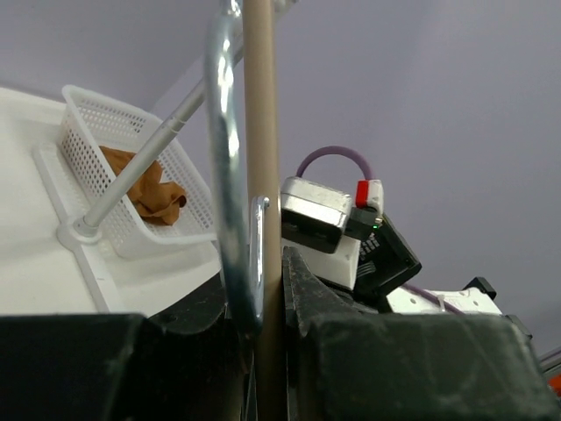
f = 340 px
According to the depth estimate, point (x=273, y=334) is 4 in from the camera.
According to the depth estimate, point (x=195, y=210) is 30 in from the camera.
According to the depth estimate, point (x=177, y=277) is 26 in from the camera.
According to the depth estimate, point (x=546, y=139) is 25 in from the camera.
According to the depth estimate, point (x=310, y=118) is 31 in from the camera.
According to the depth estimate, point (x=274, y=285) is 4 in from the camera.
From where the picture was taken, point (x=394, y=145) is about 29 in away.
